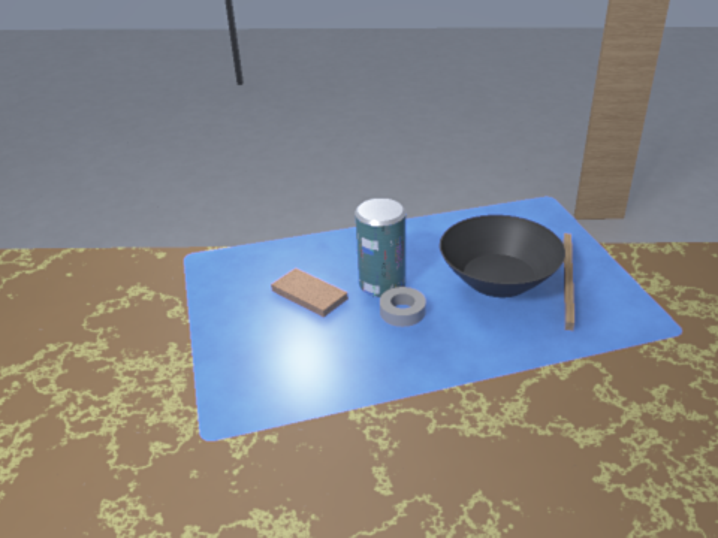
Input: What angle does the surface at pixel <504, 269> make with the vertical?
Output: ~90°.
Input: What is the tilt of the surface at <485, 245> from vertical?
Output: ~41°.
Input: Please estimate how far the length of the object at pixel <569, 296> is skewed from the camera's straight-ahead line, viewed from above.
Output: ~15°.
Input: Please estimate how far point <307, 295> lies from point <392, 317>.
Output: ~4.9 inches.
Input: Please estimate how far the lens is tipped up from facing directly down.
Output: ~55°.
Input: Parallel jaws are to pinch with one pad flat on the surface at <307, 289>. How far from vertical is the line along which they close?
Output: ~0°.
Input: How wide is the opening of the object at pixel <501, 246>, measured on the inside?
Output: ~6.6 inches.
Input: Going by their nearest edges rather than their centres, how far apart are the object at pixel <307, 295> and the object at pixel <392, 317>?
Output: ~1.9 inches.
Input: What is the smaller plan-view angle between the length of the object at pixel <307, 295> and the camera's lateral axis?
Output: ~40°.
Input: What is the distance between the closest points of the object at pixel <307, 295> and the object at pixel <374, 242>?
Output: ~0.9 inches.
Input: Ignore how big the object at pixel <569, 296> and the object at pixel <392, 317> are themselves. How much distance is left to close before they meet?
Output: ~7.1 inches.
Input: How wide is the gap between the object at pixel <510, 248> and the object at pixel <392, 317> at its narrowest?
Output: ~2.0 inches.
